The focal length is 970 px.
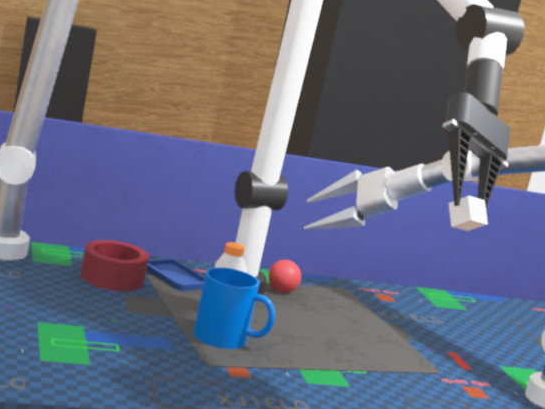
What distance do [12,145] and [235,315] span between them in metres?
0.455

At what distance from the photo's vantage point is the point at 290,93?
153.9 centimetres

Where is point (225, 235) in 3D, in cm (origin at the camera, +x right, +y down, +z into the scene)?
(-10.3, 6.8, 213.5)

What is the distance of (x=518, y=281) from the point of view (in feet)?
7.758

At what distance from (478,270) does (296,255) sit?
45.6cm

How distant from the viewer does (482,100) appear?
4.067 ft

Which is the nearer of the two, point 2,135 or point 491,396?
point 491,396

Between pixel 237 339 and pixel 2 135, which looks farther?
pixel 2 135

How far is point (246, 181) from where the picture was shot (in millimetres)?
1584

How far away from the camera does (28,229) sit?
201.8cm

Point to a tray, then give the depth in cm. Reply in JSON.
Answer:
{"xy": [176, 274], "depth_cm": 165.5}

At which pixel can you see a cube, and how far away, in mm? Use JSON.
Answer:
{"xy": [468, 213], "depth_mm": 1156}

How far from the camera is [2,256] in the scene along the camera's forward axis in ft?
5.080

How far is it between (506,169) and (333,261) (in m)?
0.756

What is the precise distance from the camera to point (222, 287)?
1381 millimetres

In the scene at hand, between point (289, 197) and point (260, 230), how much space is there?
1.805 ft

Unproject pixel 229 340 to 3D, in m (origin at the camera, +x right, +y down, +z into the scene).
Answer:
(-0.062, 0.196, 1.402)

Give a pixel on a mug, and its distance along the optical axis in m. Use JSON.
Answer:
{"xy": [229, 308], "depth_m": 1.387}

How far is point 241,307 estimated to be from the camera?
1.393 m
